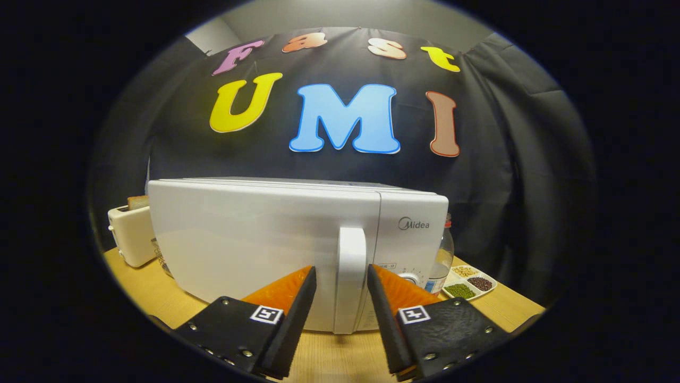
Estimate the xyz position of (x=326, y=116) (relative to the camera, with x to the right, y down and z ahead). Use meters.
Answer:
(-0.056, -0.292, 0.486)

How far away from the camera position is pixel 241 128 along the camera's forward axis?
0.480m

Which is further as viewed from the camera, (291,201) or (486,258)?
(486,258)

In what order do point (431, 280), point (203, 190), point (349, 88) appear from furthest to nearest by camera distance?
point (349, 88), point (431, 280), point (203, 190)

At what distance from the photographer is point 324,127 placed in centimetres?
49.0

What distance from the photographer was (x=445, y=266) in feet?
0.610

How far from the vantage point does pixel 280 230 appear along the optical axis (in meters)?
0.136

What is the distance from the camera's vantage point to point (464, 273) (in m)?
0.313

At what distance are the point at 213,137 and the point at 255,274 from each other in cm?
62.8

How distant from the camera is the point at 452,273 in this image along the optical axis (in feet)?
1.061

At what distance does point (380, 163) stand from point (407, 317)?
0.493m

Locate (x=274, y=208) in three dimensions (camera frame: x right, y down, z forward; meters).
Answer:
(-0.058, 0.010, 0.134)

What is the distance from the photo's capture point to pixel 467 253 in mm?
540

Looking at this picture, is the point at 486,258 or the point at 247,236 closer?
the point at 247,236

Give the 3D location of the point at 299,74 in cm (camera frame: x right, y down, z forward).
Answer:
(-17.0, -53.1, 47.1)

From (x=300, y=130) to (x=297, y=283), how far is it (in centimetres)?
50.5

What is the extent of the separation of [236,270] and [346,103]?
566 millimetres

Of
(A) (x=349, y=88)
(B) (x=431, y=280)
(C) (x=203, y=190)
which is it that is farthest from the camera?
(A) (x=349, y=88)

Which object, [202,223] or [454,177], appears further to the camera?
[454,177]

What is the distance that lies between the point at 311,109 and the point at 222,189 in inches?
18.62

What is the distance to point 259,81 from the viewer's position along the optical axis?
46.3 cm

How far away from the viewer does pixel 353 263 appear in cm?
11.7

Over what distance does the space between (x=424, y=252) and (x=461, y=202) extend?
52.4 centimetres
